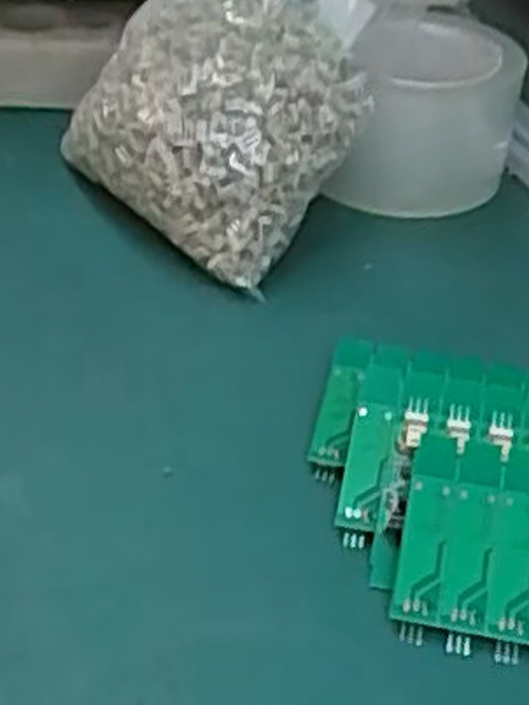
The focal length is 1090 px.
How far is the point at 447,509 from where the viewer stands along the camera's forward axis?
33.4cm

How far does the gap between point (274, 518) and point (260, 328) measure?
0.098 m

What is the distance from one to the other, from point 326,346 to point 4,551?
14.5 centimetres

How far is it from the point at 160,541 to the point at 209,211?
0.534ft

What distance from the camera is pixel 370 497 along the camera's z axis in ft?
1.145

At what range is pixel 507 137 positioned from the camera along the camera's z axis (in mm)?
542

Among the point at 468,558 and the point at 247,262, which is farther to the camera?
the point at 247,262

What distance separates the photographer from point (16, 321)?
439 millimetres

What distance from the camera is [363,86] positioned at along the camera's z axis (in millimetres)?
484

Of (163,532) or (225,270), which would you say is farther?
(225,270)

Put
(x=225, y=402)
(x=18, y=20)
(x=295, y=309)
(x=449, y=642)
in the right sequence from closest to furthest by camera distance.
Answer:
(x=449, y=642)
(x=225, y=402)
(x=295, y=309)
(x=18, y=20)

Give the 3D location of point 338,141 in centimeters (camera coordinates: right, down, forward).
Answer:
(3.2, -9.1, 47.8)

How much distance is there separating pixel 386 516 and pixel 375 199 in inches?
8.69

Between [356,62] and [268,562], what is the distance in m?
0.242

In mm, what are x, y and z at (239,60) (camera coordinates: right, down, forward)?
(-11, -120, 454)

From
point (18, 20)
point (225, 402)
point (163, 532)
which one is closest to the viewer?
point (163, 532)

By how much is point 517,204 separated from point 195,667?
12.57 inches

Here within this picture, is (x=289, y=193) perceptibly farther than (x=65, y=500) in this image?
Yes

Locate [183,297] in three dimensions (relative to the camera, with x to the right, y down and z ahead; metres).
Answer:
(-0.034, -0.023, 0.451)

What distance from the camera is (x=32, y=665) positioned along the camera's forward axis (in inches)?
12.01

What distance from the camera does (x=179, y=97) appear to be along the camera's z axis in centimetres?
45.1

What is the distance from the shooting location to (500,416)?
1.185 feet

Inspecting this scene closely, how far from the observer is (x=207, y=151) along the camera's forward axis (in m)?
0.445
